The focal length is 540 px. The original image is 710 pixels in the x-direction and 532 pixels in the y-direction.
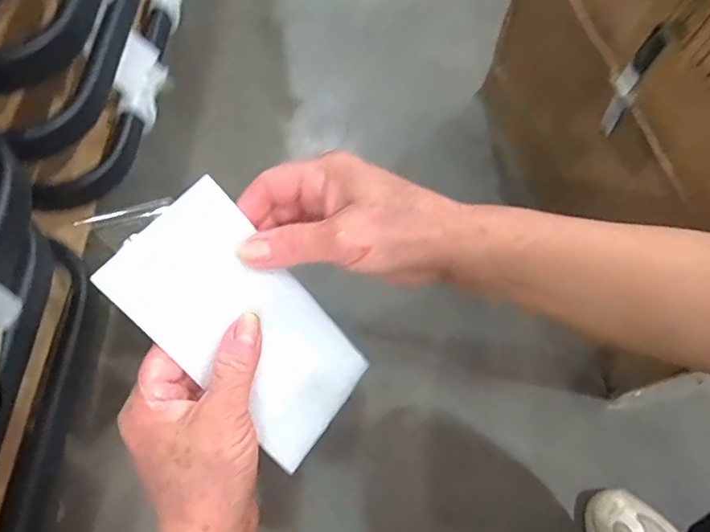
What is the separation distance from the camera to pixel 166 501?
22.2cm

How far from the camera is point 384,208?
10.10 inches

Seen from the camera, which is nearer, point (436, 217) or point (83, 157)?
point (436, 217)

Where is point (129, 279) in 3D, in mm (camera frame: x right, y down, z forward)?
(-106, 6, 247)

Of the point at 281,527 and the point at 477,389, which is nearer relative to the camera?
the point at 281,527

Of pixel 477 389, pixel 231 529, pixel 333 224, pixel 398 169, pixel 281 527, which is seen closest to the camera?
pixel 231 529

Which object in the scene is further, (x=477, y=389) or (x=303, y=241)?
(x=477, y=389)

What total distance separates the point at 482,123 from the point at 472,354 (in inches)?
15.32

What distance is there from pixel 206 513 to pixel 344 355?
11.6cm

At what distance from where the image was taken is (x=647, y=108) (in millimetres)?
514

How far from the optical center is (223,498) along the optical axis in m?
0.22

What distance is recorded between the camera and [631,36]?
0.53 metres

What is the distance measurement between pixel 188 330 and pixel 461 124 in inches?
27.50

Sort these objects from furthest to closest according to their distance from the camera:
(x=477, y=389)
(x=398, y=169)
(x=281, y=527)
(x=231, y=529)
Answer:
(x=398, y=169), (x=477, y=389), (x=281, y=527), (x=231, y=529)

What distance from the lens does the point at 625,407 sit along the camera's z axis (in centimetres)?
65.4

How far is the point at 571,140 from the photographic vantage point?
0.67 metres

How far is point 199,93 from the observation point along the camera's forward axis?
0.85 meters

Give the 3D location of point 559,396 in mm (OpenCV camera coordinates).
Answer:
(245, 158, 670)

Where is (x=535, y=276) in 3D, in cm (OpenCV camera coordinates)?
(9.0, 0.5, 27.8)

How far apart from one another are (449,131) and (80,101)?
1.749ft

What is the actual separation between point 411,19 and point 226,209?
0.79 metres

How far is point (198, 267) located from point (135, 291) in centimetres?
3.3

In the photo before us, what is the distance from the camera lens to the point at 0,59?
42.8 cm
